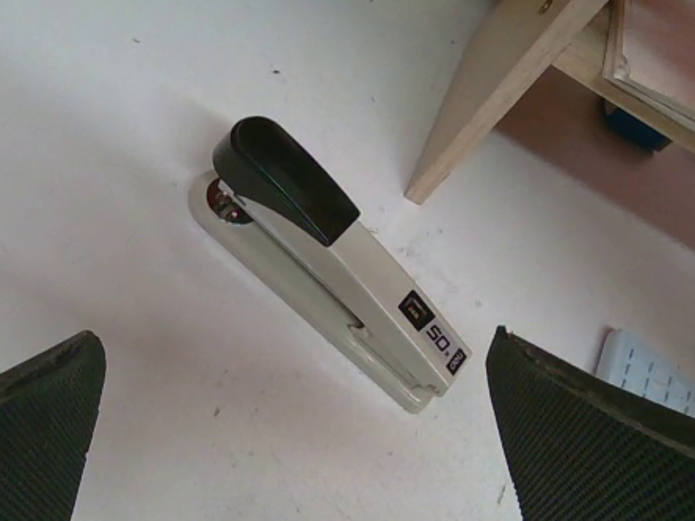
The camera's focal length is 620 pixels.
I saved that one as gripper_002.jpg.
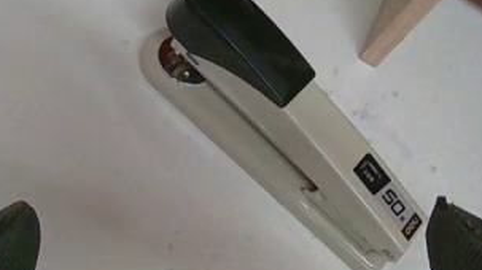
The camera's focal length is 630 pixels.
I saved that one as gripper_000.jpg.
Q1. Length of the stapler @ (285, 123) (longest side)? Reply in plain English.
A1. Physically, the stapler @ (285, 123) is about 14 centimetres in length.

